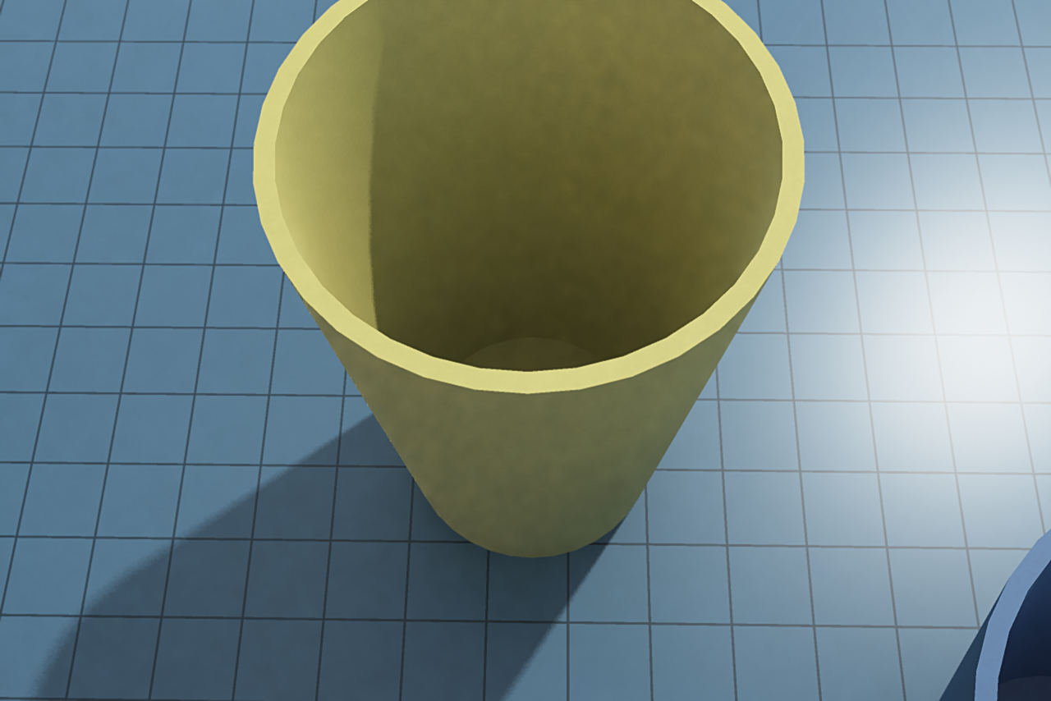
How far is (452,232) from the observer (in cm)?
23.6

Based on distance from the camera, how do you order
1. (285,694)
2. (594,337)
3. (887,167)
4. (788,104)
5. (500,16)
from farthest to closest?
(887,167) → (594,337) → (285,694) → (500,16) → (788,104)

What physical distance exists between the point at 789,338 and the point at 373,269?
4.31 inches

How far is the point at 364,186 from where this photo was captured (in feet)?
0.67

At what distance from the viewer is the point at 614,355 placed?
26.8cm

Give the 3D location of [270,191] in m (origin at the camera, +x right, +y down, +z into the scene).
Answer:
(-0.035, -0.022, 0.166)

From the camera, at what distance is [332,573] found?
25.7 centimetres

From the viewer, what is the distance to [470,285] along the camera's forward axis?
0.25 m

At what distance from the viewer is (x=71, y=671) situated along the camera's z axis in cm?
24.9

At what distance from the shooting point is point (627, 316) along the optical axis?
253mm

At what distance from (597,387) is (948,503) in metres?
0.14

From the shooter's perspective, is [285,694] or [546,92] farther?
[285,694]

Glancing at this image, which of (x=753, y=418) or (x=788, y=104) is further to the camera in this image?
(x=753, y=418)

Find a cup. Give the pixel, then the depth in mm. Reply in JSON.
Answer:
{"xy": [529, 235], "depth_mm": 245}

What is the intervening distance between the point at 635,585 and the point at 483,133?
10.2cm

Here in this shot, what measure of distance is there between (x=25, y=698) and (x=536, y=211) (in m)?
0.14

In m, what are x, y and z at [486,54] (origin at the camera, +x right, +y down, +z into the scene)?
(-0.007, -0.050, 0.201)

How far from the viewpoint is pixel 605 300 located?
0.26 meters
